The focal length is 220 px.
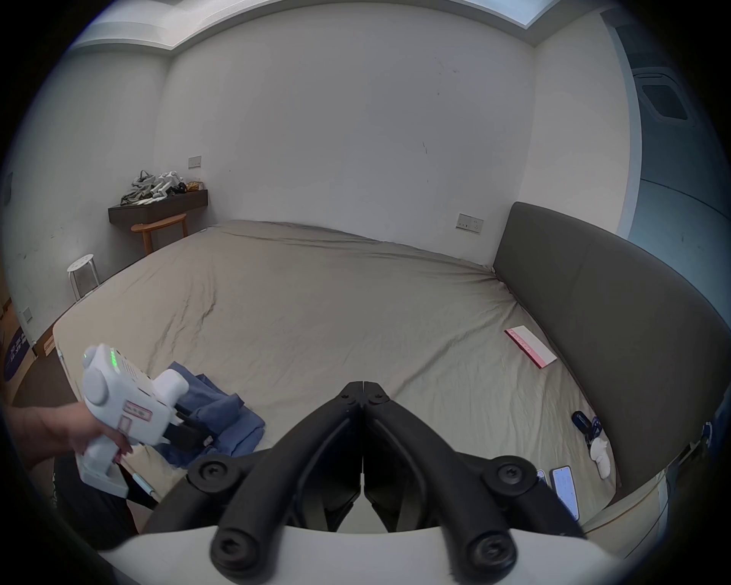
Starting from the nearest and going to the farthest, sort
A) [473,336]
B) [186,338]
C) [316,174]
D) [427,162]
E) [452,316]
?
[186,338] → [473,336] → [452,316] → [427,162] → [316,174]

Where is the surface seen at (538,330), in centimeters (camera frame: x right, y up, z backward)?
(75.2, -16.4, -73.8)

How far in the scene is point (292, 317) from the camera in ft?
1.987

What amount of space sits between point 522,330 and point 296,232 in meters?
1.309

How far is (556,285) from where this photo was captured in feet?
2.261

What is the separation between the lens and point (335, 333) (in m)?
0.578

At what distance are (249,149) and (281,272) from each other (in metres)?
1.118

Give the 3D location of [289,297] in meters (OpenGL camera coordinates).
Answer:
(-0.253, -0.016, -0.685)

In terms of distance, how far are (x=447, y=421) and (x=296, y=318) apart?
0.477 m

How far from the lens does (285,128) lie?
1092 mm

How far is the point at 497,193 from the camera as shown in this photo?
3.715ft

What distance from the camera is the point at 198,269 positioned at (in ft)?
2.410

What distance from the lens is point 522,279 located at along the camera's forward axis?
0.950 metres

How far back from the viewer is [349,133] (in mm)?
1090

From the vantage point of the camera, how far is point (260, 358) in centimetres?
45.5

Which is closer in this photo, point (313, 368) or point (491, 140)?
point (313, 368)

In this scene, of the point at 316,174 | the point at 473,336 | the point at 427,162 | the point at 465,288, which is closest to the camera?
the point at 473,336

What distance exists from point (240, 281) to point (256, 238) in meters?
0.510

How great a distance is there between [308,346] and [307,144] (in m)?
1.274

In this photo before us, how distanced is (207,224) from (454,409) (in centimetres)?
208.9

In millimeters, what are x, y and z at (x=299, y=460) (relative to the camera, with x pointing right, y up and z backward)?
(-20, -51, -51)

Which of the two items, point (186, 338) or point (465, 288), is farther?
point (465, 288)
